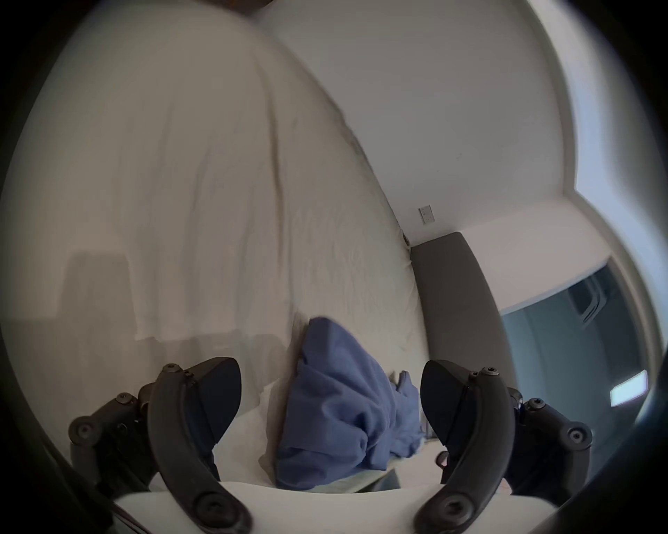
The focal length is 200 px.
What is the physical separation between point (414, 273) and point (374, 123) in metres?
1.137

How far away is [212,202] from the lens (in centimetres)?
12.1

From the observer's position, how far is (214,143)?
0.129m

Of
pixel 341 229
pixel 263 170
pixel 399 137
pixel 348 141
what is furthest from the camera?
pixel 399 137

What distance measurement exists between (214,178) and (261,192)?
0.053 metres

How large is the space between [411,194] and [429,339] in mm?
1046

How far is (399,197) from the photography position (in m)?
1.405

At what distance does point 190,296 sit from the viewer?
9.2 centimetres

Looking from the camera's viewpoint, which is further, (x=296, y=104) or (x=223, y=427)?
(x=296, y=104)

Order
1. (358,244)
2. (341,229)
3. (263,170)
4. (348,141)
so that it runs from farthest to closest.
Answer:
(348,141) > (358,244) > (341,229) > (263,170)

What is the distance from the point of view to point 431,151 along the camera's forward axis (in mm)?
1104

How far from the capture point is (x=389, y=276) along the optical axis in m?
0.571

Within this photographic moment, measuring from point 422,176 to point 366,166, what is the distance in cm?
55.9

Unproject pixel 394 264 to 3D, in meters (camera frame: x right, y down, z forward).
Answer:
(0.220, -0.014, 0.710)

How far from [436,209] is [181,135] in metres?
1.668

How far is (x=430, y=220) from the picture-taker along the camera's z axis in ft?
4.940

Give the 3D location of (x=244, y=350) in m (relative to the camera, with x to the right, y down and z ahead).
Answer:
(-0.059, 0.054, 0.113)

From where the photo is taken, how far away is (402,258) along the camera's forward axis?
1004mm

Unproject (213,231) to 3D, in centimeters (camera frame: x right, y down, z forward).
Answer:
(-8.2, -2.5, 11.7)

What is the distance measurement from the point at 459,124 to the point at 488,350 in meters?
1.430

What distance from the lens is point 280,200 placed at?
0.196 metres

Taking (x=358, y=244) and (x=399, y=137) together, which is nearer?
(x=358, y=244)

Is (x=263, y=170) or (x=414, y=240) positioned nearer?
(x=263, y=170)
